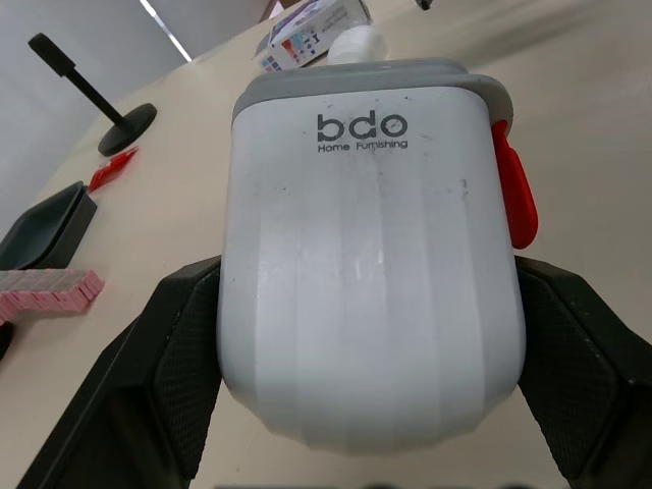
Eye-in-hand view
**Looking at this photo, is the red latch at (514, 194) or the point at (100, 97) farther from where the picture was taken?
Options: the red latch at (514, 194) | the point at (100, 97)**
the point at (100, 97)

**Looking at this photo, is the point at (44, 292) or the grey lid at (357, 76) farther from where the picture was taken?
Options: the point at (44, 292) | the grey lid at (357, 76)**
the point at (44, 292)

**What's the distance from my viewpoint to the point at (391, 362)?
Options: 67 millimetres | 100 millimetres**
67 millimetres

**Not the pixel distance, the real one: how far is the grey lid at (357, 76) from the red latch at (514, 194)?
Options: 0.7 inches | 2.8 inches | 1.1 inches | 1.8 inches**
1.8 inches

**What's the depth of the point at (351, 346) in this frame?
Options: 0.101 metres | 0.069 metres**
0.069 metres

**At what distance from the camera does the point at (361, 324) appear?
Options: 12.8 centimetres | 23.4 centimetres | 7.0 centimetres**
7.0 centimetres

